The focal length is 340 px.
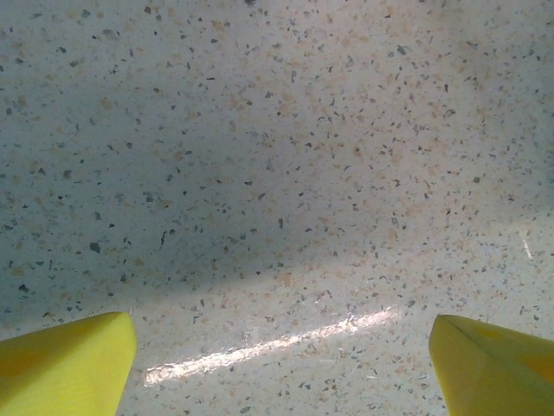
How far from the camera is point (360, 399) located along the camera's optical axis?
159 millimetres

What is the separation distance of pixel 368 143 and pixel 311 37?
52 mm

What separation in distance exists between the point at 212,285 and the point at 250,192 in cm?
4.1

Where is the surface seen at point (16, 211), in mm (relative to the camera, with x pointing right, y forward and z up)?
(-94, 120, -2)

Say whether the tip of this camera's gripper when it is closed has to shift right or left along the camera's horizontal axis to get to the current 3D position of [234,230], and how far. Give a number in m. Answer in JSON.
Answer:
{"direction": "left", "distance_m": 0.019}

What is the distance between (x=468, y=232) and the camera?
0.170 metres

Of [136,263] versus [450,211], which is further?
[450,211]

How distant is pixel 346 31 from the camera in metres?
0.147

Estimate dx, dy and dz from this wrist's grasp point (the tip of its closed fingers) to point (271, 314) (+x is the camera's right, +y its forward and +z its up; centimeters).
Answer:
(-0.4, 5.3, -1.2)

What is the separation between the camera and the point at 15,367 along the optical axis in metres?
0.071

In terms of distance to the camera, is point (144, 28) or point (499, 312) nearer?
point (144, 28)

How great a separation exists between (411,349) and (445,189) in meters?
0.081

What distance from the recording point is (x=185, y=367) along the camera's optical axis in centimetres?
13.8

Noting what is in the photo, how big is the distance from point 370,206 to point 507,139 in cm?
8.6

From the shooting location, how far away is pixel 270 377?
0.147 m

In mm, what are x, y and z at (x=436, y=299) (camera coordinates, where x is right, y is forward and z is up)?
(80, 167, -46)

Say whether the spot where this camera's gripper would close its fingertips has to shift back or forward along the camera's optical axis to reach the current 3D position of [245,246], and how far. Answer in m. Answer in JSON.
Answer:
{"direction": "forward", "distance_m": 0.048}

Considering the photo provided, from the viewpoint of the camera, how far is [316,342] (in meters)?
0.152

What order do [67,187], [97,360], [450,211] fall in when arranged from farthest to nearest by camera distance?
[450,211], [67,187], [97,360]

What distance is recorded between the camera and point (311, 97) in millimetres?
145

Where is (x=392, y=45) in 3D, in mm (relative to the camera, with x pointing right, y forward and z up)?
(53, 153, 74)

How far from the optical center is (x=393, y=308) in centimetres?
16.1

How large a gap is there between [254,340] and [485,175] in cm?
13.9

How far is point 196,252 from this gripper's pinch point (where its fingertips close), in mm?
57

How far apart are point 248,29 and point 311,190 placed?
7.1cm

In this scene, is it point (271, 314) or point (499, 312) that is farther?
point (499, 312)

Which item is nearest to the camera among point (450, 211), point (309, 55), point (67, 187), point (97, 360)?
point (97, 360)
